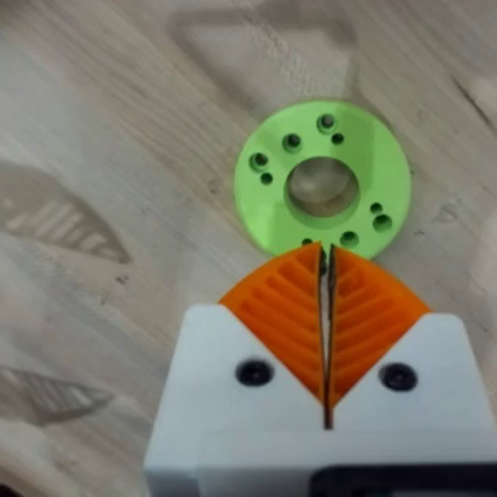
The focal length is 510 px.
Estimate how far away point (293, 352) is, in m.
0.13
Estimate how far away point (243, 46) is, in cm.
24.9
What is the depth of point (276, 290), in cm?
15.8
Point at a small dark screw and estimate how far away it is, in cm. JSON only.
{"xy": [398, 377], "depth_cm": 11.8}
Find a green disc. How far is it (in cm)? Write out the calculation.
Location: (325, 133)
Endpoints: (235, 176), (410, 181)
Apparent size = sqrt((410 - 235)**2 + (181 - 176)**2) = 175 px
Real size ~ 8.8 cm
Distance = focal length * real size / apparent size = 510 * 8.8 / 175 = 25.6 cm
